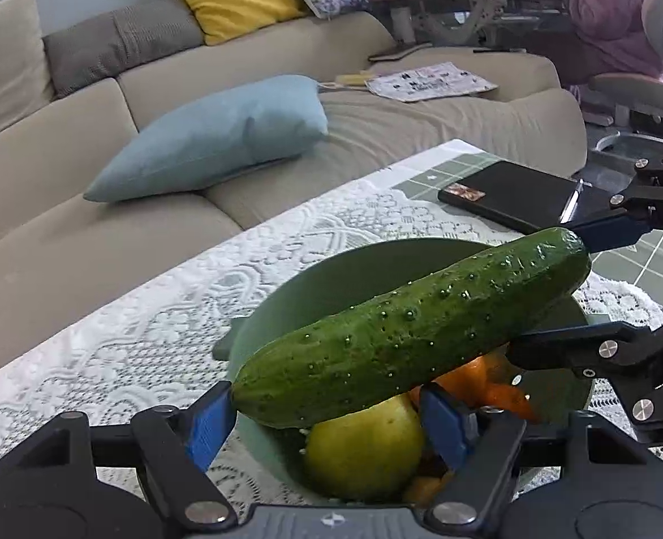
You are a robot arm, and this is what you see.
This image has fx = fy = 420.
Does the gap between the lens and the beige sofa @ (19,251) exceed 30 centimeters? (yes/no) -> Yes
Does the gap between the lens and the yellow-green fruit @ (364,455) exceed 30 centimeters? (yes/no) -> No
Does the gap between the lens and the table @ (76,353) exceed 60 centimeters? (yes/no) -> No
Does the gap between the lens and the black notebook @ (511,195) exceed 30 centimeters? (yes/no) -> Yes
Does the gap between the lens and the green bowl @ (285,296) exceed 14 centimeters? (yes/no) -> Yes
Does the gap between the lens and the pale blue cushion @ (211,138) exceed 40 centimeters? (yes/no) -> Yes
